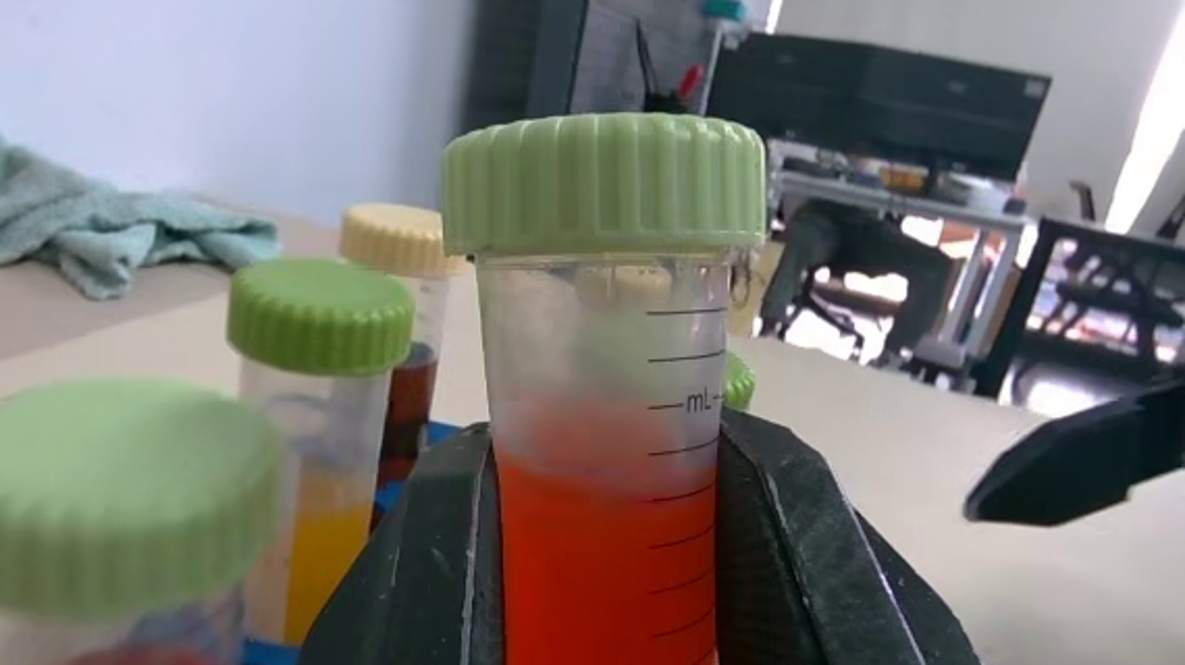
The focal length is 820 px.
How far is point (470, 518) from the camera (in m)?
0.074
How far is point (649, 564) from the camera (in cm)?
8.2
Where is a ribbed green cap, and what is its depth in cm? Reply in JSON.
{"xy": [568, 181], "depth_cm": 7.4}
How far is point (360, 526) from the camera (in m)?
0.173
